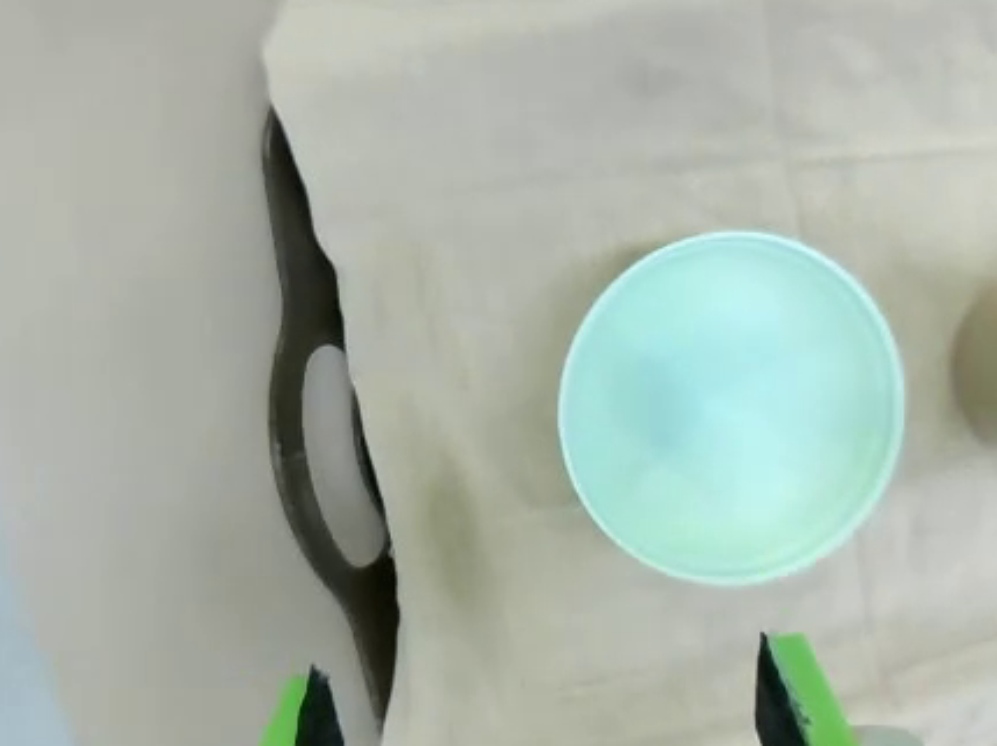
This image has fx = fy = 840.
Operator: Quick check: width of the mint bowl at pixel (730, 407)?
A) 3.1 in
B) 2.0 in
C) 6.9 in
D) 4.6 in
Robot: D
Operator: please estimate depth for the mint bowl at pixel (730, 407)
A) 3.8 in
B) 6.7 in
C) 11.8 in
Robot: C
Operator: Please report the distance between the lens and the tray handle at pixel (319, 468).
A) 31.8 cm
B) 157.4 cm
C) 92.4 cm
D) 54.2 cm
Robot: A
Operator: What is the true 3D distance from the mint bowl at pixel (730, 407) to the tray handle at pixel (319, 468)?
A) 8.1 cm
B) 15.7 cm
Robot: B
